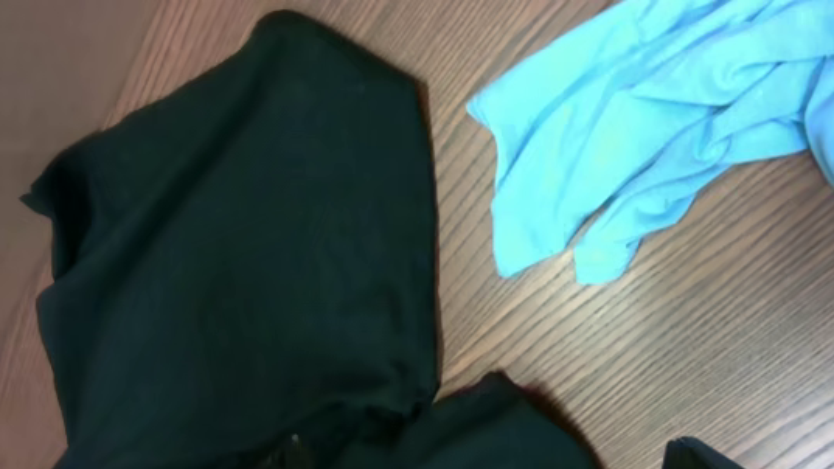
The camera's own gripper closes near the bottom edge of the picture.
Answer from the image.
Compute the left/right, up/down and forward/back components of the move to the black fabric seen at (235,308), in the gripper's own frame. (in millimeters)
The TCP reaches the black fabric seen at (235,308) after a tool-frame translation of 221 mm left, 136 mm down and 316 mm forward.
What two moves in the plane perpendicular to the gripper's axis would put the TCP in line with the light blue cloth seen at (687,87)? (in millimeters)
To center the light blue cloth seen at (687,87) on the tool axis, the gripper moves 102 mm right and 53 mm up.
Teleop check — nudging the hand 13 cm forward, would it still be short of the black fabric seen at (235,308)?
yes
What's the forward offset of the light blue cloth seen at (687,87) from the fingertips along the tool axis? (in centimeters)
20.1 cm from the fingertips.
